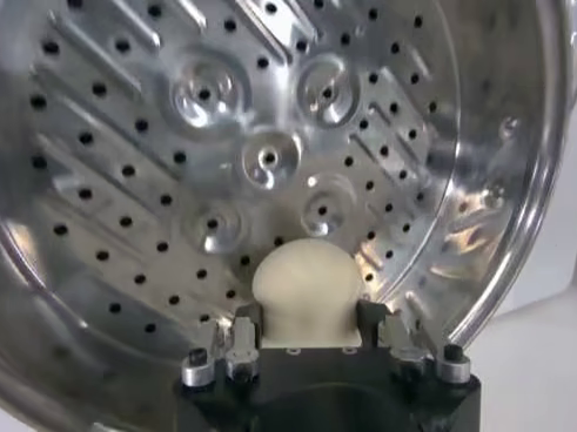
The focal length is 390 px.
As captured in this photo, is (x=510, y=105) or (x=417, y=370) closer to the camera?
(x=417, y=370)

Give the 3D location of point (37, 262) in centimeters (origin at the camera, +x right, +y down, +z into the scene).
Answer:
(-12.1, 2.2, 18.9)

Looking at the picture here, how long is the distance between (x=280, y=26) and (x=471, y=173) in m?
0.159

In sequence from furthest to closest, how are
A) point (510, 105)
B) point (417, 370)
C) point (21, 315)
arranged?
point (510, 105) > point (21, 315) > point (417, 370)

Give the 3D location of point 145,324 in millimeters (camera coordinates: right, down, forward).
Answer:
(-84, 64, 228)

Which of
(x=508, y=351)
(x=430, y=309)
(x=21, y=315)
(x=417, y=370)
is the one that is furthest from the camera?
(x=508, y=351)

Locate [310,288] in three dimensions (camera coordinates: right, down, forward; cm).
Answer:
(1.2, 4.0, 21.7)

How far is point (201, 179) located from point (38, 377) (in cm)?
11.8

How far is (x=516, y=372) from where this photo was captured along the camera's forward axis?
467 millimetres

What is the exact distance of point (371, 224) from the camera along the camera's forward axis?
270 millimetres

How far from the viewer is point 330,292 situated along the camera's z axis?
218 millimetres

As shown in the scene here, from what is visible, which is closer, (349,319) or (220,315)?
(349,319)

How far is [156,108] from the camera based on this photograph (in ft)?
0.646

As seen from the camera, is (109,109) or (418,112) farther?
(418,112)

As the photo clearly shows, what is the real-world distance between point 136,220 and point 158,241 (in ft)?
0.055

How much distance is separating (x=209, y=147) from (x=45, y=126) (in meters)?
0.076

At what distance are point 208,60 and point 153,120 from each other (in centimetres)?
4.1

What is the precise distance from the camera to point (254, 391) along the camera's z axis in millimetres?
139

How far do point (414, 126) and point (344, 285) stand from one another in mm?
120

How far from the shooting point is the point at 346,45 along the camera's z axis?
8.88 inches

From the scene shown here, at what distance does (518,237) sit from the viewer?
23.0 cm

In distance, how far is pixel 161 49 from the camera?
190 millimetres

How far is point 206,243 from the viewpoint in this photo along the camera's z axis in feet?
0.755
